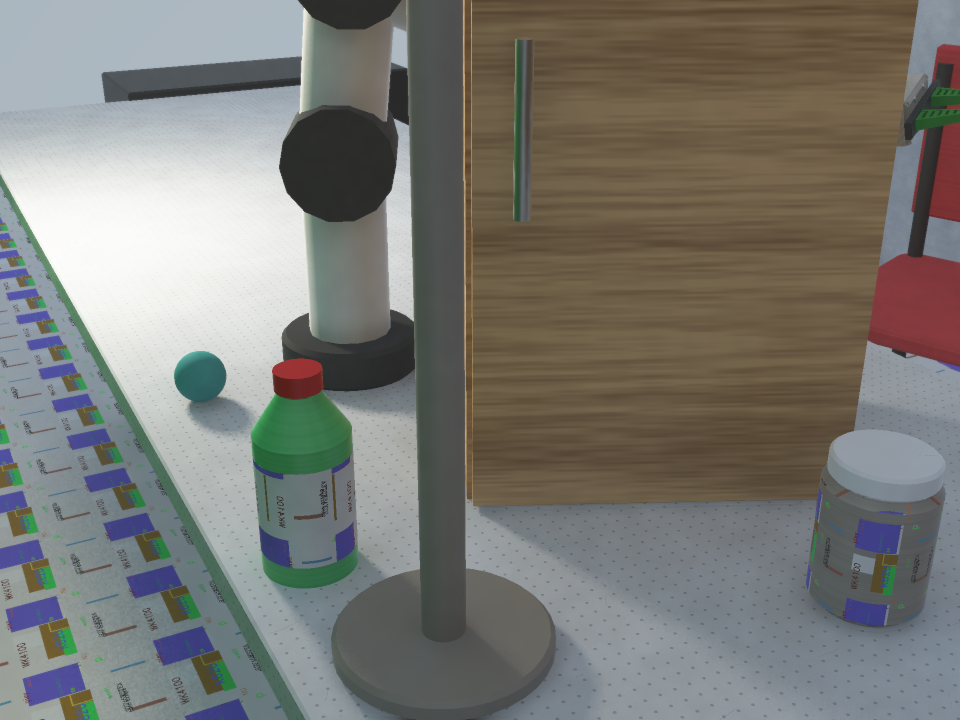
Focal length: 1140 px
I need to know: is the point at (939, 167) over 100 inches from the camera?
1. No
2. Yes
1. No
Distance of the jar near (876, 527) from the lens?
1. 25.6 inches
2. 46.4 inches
1. 25.6 inches
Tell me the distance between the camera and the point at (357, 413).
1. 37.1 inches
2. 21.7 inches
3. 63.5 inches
1. 37.1 inches
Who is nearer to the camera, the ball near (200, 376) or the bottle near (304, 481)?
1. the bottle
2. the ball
1. the bottle
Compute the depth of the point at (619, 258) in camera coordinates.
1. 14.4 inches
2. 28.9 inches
2. 28.9 inches
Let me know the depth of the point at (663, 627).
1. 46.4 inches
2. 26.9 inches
2. 26.9 inches
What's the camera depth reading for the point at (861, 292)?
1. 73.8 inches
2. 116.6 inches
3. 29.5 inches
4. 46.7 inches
3. 29.5 inches
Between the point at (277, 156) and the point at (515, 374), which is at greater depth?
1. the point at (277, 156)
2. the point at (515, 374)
1. the point at (277, 156)
